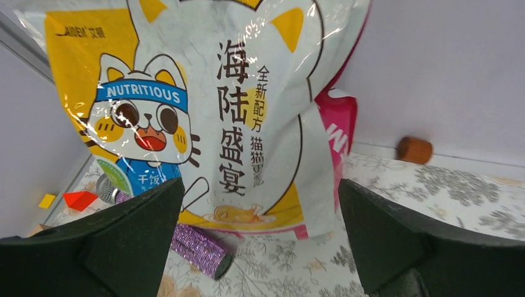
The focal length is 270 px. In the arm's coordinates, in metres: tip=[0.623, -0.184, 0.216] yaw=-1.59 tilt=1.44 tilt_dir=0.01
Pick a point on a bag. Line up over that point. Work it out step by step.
Bag: pixel (192, 77)
Spot straight below the gripper: (288, 236)
Offset right in the picture ≈ -0.047 m
Offset up in the picture ≈ 0.081 m
Picture right, in the arm's axes = (cos(yaw), sin(yaw)) = (cos(-1.59), sin(-1.59)) = (-0.019, -1.000)
Picture up, in the arm's axes = (-sin(yaw), cos(yaw)) = (1.000, -0.019)
Move = offset right × picture right + offset up × picture up = -0.047 × (-0.019, -1.000) + 0.081 × (1.000, -0.019) = (0.082, 0.045) m
Target = tip + move = (0.623, -0.184) + (0.082, 0.045) = (0.705, -0.139) m
Length of the move = √(0.082² + 0.045²) = 0.094 m
Already lined up (within 0.02 m)? 0.094 ≥ 0.02, so no
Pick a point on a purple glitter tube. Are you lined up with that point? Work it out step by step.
Purple glitter tube: pixel (194, 245)
Spot straight below the gripper: (288, 236)
Offset right in the picture ≈ -0.115 m
Offset up in the picture ≈ 0.008 m, after correcting for the viewing angle (in raw pixels, the point is below the landing spot)
Picture right, in the arm's axes = (cos(yaw), sin(yaw)) = (cos(-1.59), sin(-1.59)) = (-0.019, -1.000)
Picture up, in the arm's axes = (-sin(yaw), cos(yaw)) = (1.000, -0.019)
Move = offset right × picture right + offset up × picture up = -0.115 × (-0.019, -1.000) + 0.008 × (1.000, -0.019) = (0.010, 0.115) m
Target = tip + move = (0.623, -0.184) + (0.010, 0.115) = (0.633, -0.069) m
Length of the move = √(0.010² + 0.115²) = 0.115 m
Lined up (within 0.02 m)? 0.115 ≥ 0.02, so no
